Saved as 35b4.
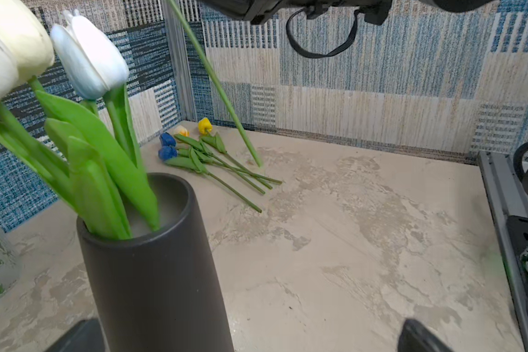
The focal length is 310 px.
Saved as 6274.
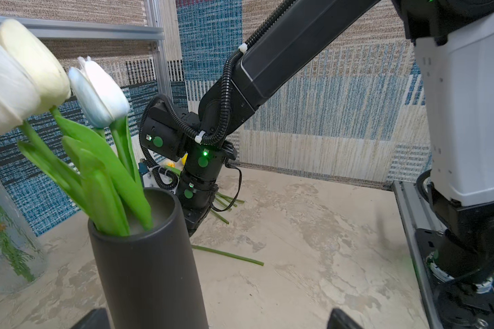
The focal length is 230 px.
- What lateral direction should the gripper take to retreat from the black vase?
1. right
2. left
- 1.
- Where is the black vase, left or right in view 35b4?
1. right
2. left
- 2.
